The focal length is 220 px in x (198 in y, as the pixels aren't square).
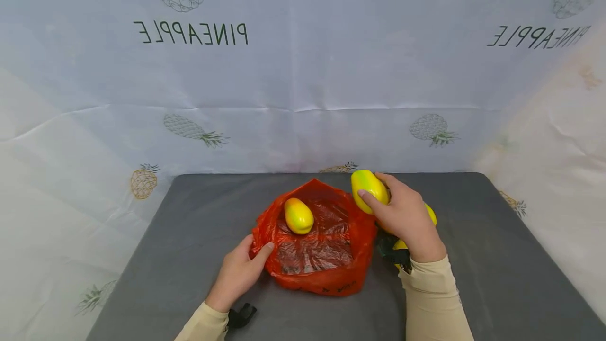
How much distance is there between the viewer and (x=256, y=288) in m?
0.479

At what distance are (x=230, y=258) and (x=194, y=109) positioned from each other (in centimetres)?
36.9

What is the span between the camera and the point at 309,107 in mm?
491

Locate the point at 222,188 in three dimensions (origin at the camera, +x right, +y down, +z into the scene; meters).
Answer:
(-0.252, 0.062, 0.679)

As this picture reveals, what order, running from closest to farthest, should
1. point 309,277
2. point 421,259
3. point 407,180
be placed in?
point 421,259, point 309,277, point 407,180

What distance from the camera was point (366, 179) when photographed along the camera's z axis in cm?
45.2

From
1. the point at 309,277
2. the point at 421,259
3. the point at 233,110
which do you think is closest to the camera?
the point at 421,259

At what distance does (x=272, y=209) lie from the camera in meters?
0.501

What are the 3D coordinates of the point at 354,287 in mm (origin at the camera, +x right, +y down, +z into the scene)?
(104, 266, 445)

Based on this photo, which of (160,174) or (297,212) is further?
(160,174)

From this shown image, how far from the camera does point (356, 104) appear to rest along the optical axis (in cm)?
49.9

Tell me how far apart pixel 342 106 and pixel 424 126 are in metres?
0.235

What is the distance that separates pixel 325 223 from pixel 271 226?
146 mm

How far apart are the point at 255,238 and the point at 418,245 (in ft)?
1.039

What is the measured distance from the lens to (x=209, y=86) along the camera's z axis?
1.479ft

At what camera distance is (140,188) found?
2.190 ft

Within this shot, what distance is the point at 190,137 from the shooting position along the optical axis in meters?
0.580

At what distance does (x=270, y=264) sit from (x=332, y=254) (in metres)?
0.159

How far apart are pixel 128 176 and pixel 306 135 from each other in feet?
1.723

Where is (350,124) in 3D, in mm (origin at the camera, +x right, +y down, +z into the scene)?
(120, -130, 553)

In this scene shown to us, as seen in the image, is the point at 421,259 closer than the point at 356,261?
Yes

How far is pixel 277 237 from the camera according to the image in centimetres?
55.3
